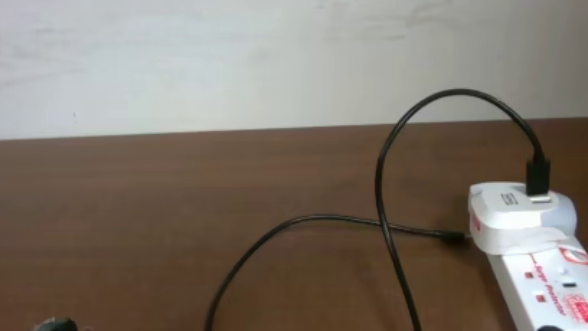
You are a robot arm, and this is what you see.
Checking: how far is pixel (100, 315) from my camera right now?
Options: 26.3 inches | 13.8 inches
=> 13.8 inches
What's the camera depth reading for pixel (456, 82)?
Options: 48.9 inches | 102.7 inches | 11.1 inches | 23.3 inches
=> 23.3 inches
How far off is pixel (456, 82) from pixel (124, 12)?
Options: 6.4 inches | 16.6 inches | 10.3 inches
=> 16.6 inches
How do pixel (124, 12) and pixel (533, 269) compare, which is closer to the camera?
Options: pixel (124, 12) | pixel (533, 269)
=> pixel (533, 269)
